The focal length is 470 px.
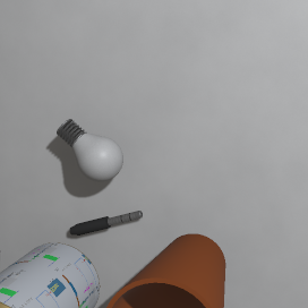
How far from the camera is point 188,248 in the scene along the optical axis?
1.116 ft

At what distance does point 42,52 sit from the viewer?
0.392 metres

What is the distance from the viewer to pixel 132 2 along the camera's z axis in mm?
366

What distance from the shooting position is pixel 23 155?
1.353ft

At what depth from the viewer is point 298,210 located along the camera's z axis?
1.174 feet

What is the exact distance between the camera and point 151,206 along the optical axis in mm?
390

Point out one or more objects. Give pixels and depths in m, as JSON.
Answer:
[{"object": "plug", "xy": [103, 223], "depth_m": 0.393}, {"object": "bulb", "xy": [92, 152], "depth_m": 0.358}]

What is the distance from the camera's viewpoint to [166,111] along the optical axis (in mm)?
373

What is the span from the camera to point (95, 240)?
0.408m
